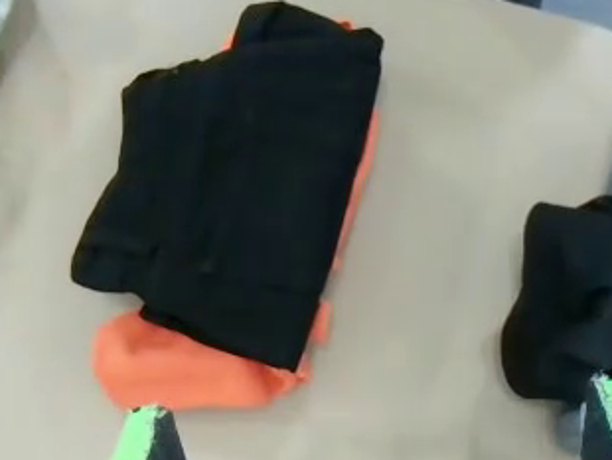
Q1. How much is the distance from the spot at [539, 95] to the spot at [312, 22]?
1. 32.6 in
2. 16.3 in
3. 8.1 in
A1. 3

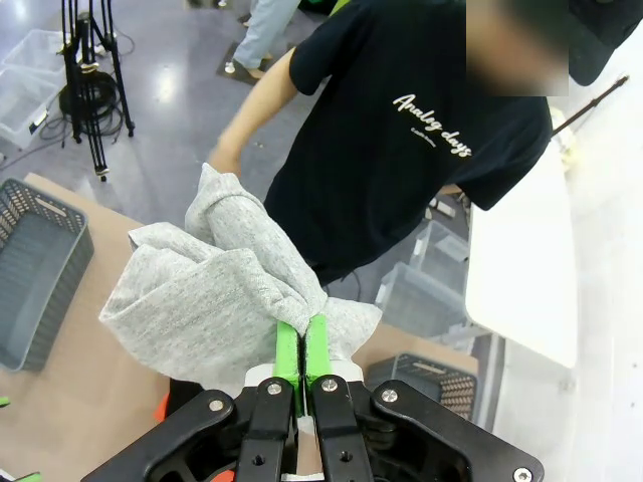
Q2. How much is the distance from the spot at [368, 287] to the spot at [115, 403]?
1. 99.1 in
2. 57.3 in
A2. 2

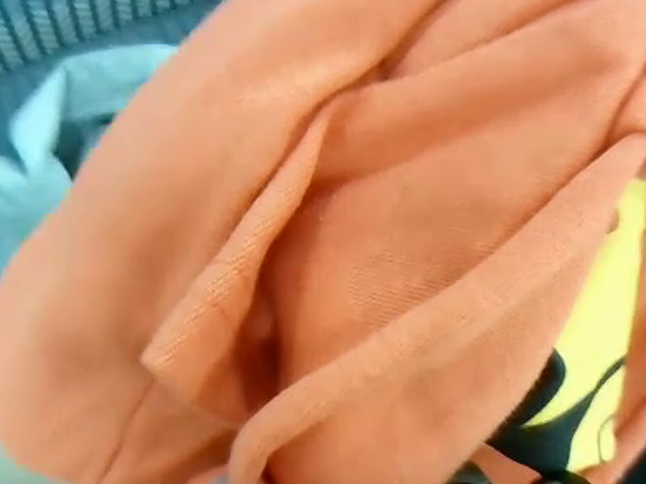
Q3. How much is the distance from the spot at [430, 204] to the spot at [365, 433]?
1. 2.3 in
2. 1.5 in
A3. 2

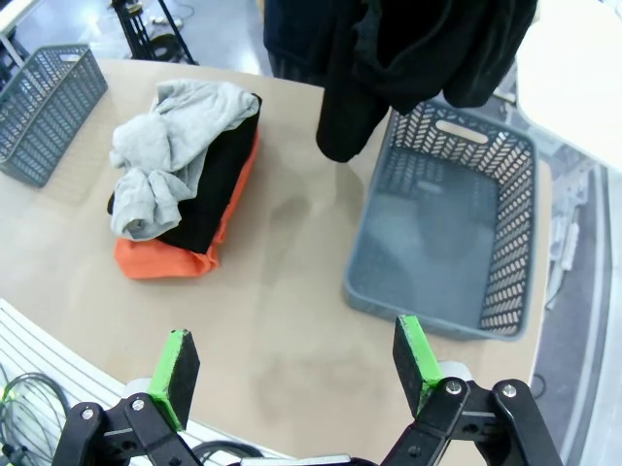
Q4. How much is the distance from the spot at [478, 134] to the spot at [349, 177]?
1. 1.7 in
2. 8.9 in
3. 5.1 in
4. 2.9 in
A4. 2

